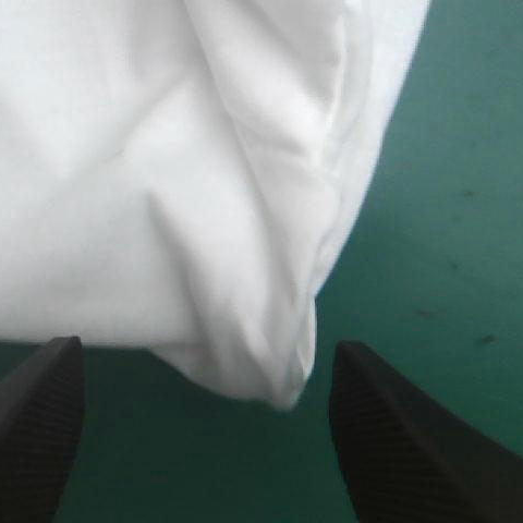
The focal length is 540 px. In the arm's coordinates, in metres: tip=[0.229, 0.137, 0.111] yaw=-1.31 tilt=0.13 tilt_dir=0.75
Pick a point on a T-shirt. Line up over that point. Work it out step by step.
T-shirt: at (279, 371)
Where the gripper would land: (211, 336)
Gap right in the image ≈ 0.019 m
Gap up in the image ≈ -0.008 m
Image right, in the arm's axes = (cos(yaw), sin(yaw)) = (cos(-1.31), sin(-1.31)) = (0.258, -0.966)
Image up, in the arm's axes = (-sin(yaw), cos(yaw)) = (0.966, 0.258)
Move = gap right * image right + gap up * image up = 0.019 * (0.258, -0.966) + (-0.008) * (0.966, 0.258) = (-0.003, -0.020) m
Goal = tip + move = (0.229, 0.137) + (-0.003, -0.020) = (0.226, 0.117) m
Distance to move = sqrt((-0.003)^2 + (-0.020)^2) = 0.02022 m
Lined up before moving (within 0.02 m)? 0.02022 >= 0.02, so no
